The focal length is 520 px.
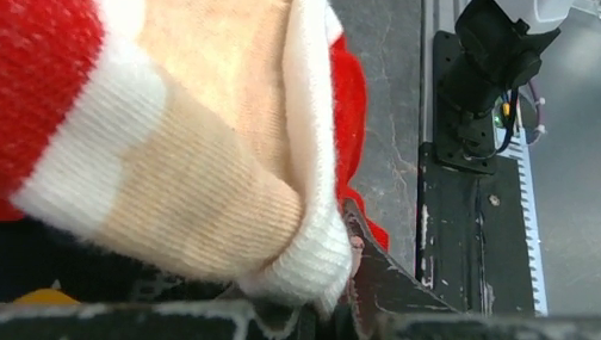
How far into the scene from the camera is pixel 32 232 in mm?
358

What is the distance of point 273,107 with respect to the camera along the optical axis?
84 millimetres

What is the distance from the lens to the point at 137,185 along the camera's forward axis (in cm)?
6.2

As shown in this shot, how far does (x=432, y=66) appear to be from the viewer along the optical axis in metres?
0.60

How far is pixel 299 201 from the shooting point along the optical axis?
0.08 metres

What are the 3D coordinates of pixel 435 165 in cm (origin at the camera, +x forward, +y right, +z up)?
(53.0, 14.1, 0.5)

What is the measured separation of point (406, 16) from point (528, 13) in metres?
0.23

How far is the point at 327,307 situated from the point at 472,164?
48.5cm

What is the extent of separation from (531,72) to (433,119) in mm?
113

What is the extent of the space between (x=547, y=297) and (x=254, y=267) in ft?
1.59

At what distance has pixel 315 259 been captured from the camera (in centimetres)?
7.4

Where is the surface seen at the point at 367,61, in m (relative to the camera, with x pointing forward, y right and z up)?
(0.587, 0.078, 0.125)

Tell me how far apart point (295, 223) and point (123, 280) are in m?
0.33

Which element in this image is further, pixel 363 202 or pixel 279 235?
pixel 363 202

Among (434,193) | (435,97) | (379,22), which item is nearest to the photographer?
(434,193)

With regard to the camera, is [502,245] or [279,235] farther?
[502,245]

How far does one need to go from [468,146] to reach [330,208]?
0.49m

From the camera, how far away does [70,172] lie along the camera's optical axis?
5.9cm

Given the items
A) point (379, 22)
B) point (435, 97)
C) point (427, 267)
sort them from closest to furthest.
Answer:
point (427, 267) < point (435, 97) < point (379, 22)

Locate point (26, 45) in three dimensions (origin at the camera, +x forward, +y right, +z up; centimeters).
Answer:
(5.6, -2.9, 1.3)

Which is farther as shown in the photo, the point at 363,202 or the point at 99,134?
the point at 363,202

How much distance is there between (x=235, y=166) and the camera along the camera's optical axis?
0.07m

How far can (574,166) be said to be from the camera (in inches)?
22.66
